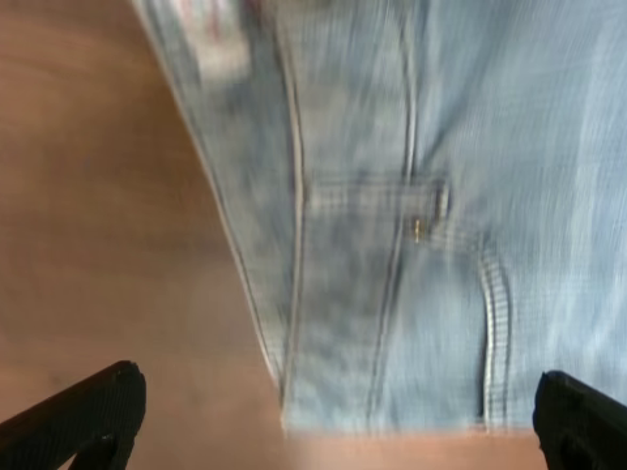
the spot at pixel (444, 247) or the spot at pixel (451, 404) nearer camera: the spot at pixel (444, 247)
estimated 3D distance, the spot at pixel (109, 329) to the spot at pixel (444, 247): 0.155 m
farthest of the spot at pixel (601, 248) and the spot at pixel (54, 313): the spot at pixel (54, 313)
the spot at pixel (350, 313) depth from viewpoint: 0.187 m
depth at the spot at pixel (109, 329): 0.201 m
